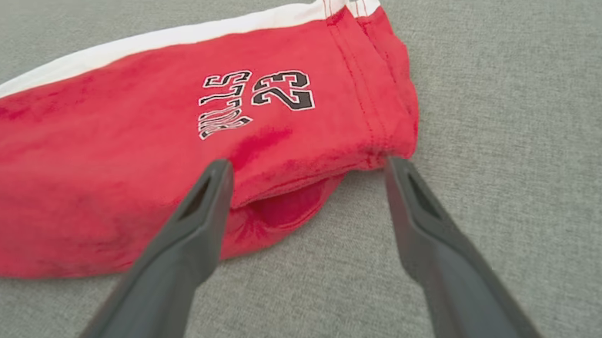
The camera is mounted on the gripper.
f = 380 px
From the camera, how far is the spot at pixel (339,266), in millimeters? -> Roughly 163 mm.
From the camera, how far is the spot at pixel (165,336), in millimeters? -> Roughly 68 mm.
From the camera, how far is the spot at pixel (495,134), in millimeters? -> Roughly 183 mm.
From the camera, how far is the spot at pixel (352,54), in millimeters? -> Roughly 209 mm.
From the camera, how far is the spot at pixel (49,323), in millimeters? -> Roughly 180 mm.
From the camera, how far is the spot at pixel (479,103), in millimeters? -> Roughly 195 mm.
